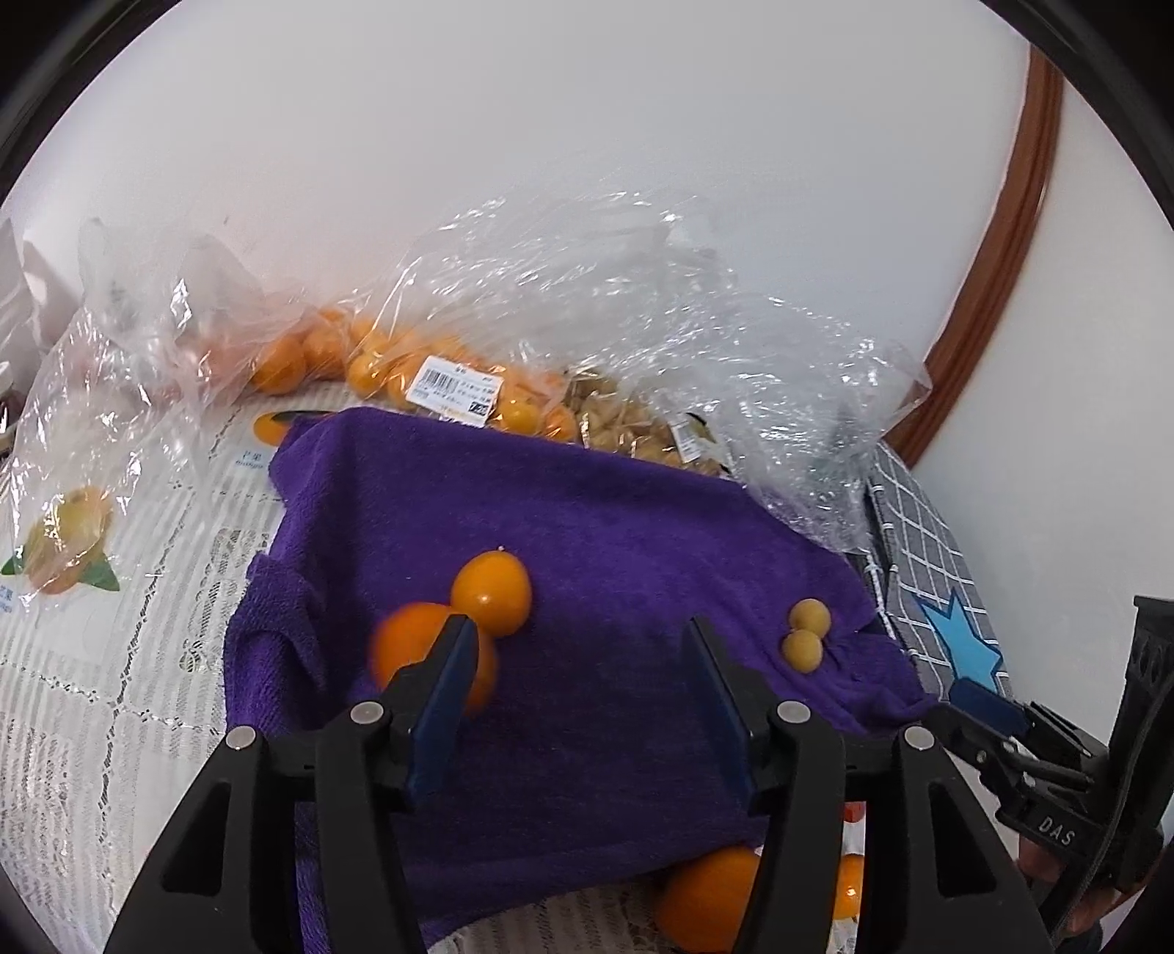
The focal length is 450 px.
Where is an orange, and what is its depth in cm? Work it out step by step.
Position in the image: (491, 588)
Endpoints: (463, 566), (528, 615)
Apparent span = √((528 - 463)² + (615 - 566)²) = 81 px
Physical span ≈ 3.2 cm
Distance = focal length · physical span / apparent span = 450 · 3.2 / 81 = 17.8 cm
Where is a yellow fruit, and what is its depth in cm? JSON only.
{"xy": [808, 614], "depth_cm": 24.6}
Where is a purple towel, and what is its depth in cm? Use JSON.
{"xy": [585, 776], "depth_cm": 14.8}
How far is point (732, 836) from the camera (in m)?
0.114
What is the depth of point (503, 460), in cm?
24.1
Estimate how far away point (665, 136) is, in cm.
28.7
